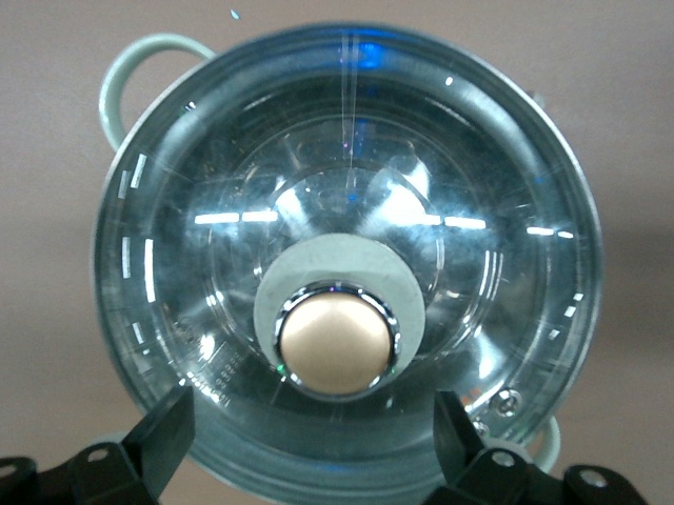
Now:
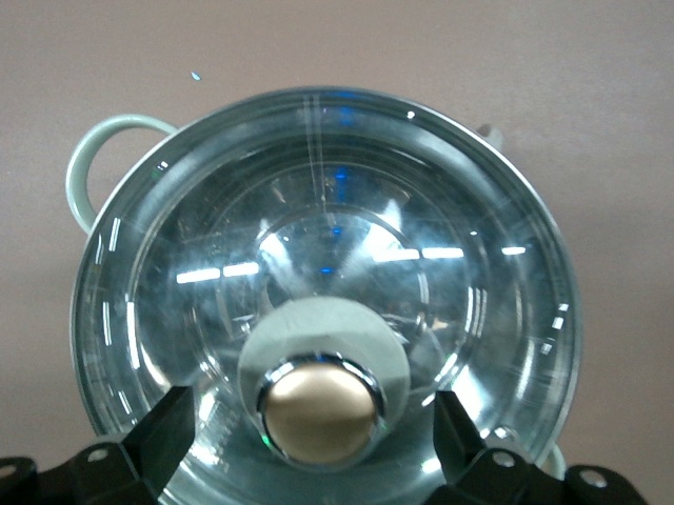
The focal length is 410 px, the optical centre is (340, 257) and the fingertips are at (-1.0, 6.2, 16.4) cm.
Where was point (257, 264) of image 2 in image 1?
[276, 212]
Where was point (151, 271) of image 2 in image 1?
[171, 210]
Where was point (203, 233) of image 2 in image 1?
[226, 175]
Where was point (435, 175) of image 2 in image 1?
[469, 138]
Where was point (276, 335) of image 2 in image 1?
[298, 266]
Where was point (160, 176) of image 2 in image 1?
[188, 108]
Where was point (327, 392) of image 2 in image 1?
[345, 322]
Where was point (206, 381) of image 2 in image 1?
[215, 322]
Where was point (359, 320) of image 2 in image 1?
[383, 262]
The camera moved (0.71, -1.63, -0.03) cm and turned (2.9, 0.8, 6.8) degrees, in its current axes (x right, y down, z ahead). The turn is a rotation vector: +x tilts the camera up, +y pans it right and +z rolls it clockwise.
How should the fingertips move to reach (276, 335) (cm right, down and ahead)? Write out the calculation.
Match in image 1: (298, 266)
Lens distortion: small
With the camera's turn undone = (298, 266) rotated by (-2.9, -0.8, -6.8) degrees = (295, 292)
Parallax in y = 292 - 335 = -43 px
Pixels from centre = 292 - 257 = 35 px
Depth = (focal length * move down - pixels from centre * move ahead) / parallax = (410 * (-1.63) - 35 * (-0.03)) / (-43) = (-668.3 - (-1.05)) / (-43) = -667.25 / (-43) = 15.5 cm
Right of the camera = (x - centre x) * depth / focal length = (276 - 340) * 15.5 / 410 = -2.4 cm
Down from the camera = (y - centre y) * depth / focal length = (335 - 257) * 15.5 / 410 = 2.9 cm
Offset = (right, down, depth) - fingertips = (-2.4, 2.9, 15.5) - (-1.0, 6.2, 16.4) = (-1.4, -3.3, -0.9) cm
If I closed now, would that point be between the fingertips? no
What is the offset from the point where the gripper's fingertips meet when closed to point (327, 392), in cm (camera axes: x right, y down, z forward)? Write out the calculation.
Match in image 1: (345, 322)
Lens distortion: small
With the camera's turn undone = (345, 322) rotated by (-2.9, -0.8, -6.8) degrees = (348, 343)
Parallax in y = 343 - 392 = -49 px
Pixels from centre = 343 - 257 = 86 px
Depth = (focal length * move down - pixels from centre * move ahead) / parallax = (410 * (-1.63) - 86 * (-0.03)) / (-49) = (-668.3 - (-2.58)) / (-49) = -665.72 / (-49) = 13.6 cm
Right of the camera = (x - centre x) * depth / focal length = (327 - 340) * 13.6 / 410 = -0.4 cm
Down from the camera = (y - centre y) * depth / focal length = (392 - 257) * 13.6 / 410 = 4.5 cm
Offset = (right, down, depth) - fingertips = (-0.4, 4.5, 13.6) - (-1.0, 6.2, 16.4) = (0.6, -1.7, -2.8) cm
If I closed now, would that point be between the fingertips? no
